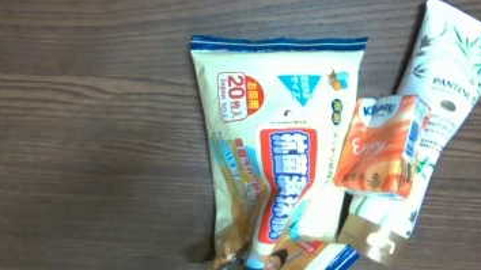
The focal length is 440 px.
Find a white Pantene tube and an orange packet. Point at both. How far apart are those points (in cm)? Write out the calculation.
White Pantene tube: pixel (461, 48), depth ≈ 34.2 cm
Orange packet: pixel (375, 168), depth ≈ 32.9 cm
Difference in the image plane ≈ 11.8 cm
Depth difference = 34.2 - 32.9 = 1.3 cm
Total distance = sqrt(difference in the image plane^2 + depth difference^2) = sqrt(11.8^2 + 1.3^2) = 11.9 cm
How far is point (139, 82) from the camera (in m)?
0.359
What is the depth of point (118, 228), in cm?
36.5
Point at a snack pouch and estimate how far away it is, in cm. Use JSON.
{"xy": [276, 82], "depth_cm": 32.8}
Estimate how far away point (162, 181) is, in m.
0.364
